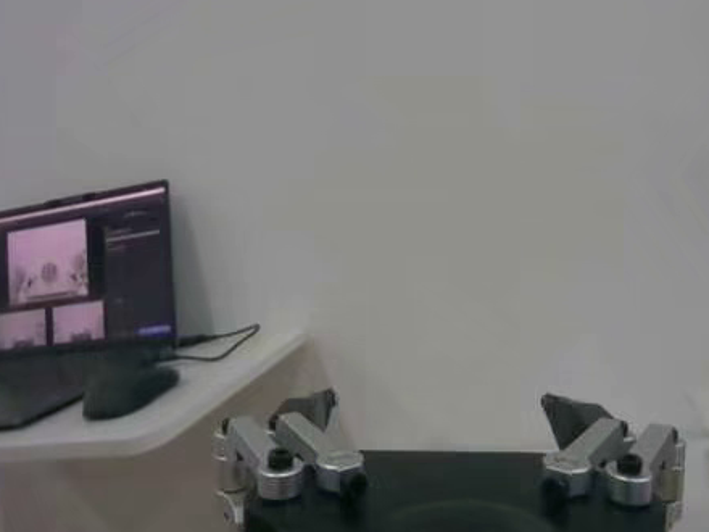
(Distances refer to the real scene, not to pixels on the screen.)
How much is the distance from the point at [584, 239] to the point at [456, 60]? 29.0 centimetres
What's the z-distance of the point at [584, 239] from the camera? 66.2 centimetres
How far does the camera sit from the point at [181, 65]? 82.7 centimetres
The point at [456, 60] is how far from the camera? 69.2 centimetres
